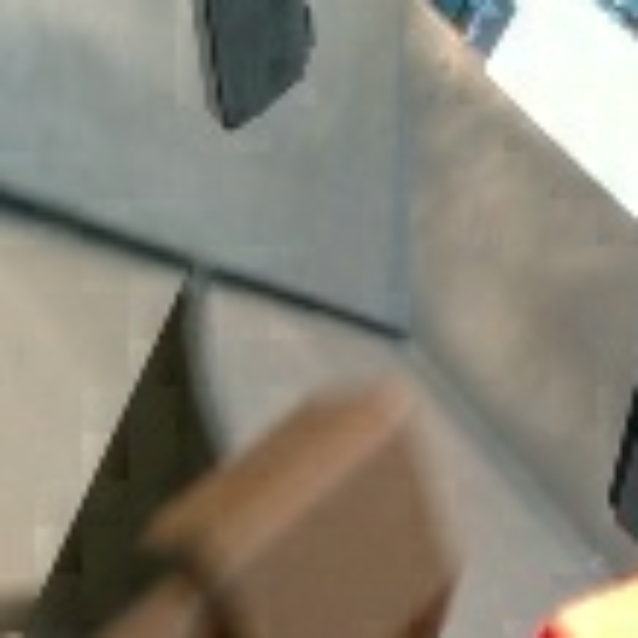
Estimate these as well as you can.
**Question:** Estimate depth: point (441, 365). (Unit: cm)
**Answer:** 63.1

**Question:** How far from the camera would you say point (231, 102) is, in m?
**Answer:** 0.175

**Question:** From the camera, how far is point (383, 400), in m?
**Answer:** 0.157

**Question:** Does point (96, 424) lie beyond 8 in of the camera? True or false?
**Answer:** true

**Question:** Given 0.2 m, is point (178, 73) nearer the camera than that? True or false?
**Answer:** false

